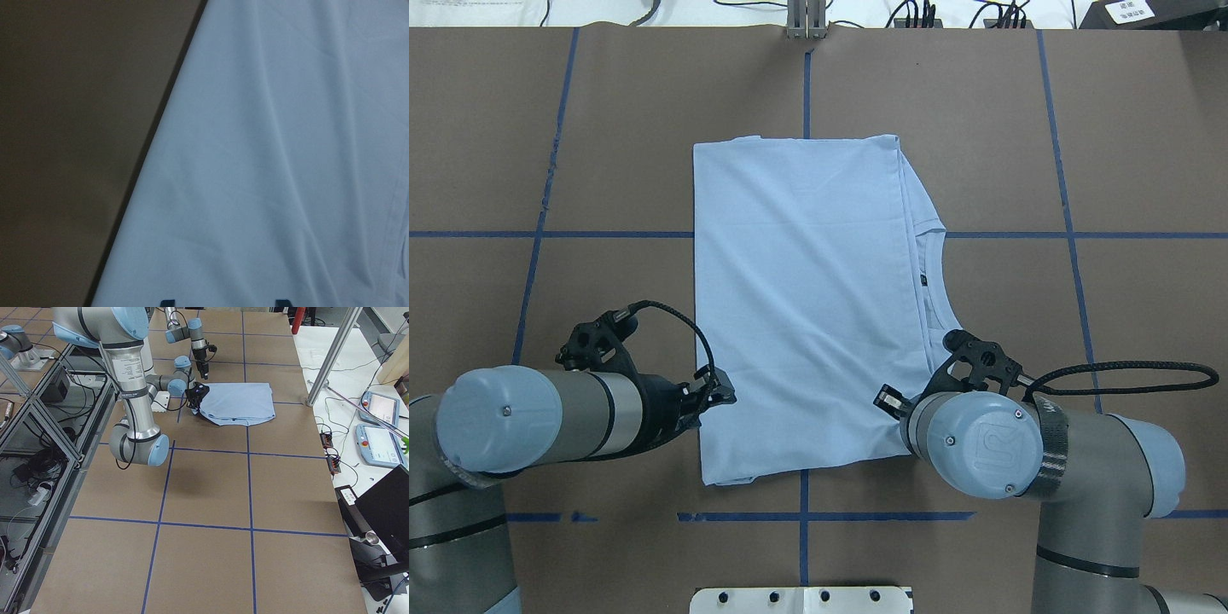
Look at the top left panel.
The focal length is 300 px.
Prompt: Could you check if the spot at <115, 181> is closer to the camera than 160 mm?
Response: no

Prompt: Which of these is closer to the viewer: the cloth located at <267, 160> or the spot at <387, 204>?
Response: the cloth located at <267, 160>

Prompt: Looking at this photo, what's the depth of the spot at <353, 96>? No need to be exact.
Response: approximately 33 cm

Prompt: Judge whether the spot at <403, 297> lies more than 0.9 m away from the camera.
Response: no

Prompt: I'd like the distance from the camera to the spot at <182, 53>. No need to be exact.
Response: approximately 24 cm

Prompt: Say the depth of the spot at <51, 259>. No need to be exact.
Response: approximately 19 cm

